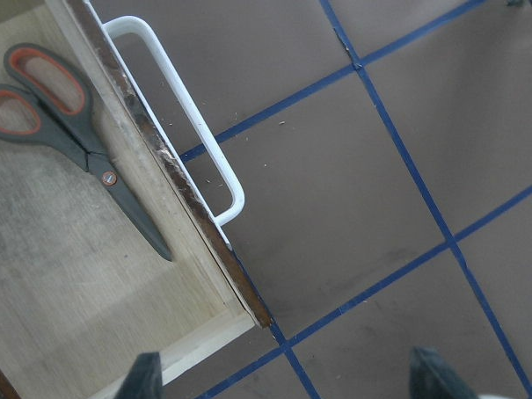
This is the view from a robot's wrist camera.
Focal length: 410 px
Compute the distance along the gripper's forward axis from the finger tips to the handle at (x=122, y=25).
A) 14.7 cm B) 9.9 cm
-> A
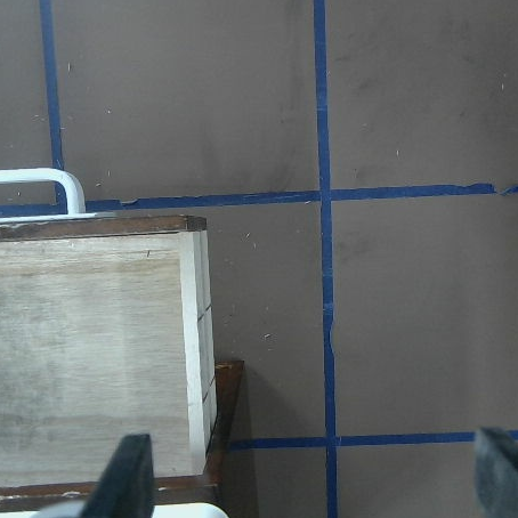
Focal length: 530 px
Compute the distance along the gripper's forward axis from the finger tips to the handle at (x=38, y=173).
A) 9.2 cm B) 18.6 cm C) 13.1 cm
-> B
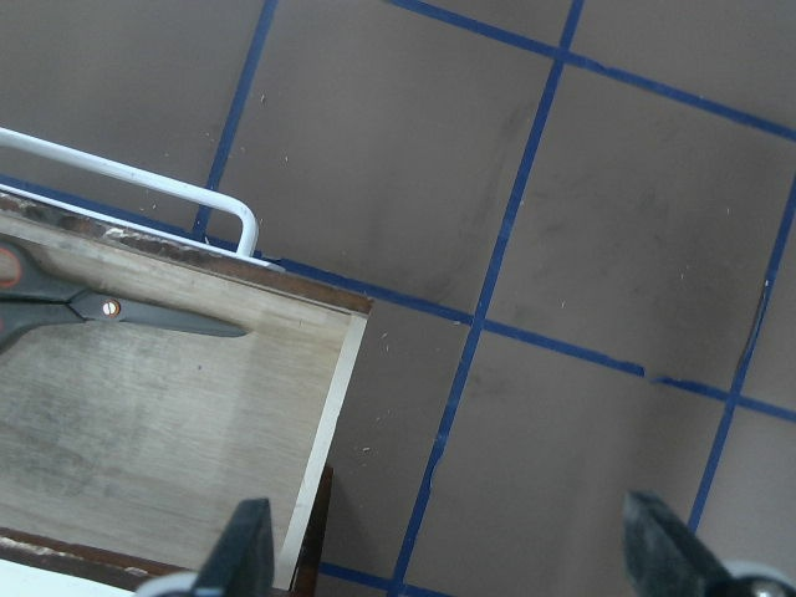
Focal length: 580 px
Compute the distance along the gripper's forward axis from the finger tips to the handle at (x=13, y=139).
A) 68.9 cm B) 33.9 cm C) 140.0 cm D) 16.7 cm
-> D
